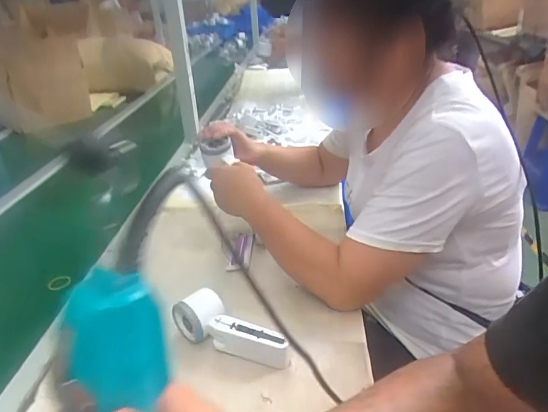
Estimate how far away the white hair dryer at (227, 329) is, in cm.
56.5
